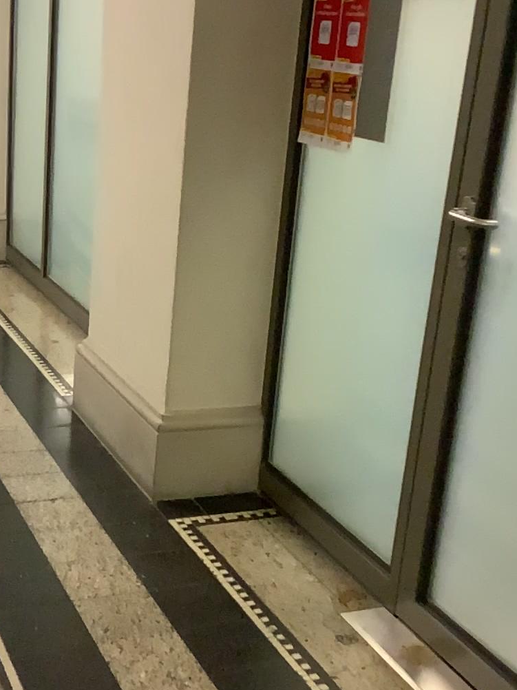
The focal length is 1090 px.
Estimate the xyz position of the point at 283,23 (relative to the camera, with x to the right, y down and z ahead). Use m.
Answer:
(0.07, -0.91, 3.11)

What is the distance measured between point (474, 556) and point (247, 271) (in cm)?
117

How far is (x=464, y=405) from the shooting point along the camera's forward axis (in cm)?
256

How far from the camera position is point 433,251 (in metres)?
2.55

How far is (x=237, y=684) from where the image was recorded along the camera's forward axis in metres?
2.39

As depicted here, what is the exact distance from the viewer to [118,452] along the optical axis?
3.53 m

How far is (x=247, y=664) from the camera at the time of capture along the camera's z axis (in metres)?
2.48

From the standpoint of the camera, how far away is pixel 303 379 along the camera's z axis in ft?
10.8

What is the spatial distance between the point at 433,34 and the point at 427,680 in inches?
58.8

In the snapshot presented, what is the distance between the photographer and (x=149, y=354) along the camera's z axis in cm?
338

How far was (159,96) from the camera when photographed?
10.8 feet

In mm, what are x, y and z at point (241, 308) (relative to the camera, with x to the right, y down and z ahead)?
(-49, -112, 3317)

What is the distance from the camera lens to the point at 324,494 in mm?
3134

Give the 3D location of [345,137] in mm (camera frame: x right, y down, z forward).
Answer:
(235, -561, 2978)
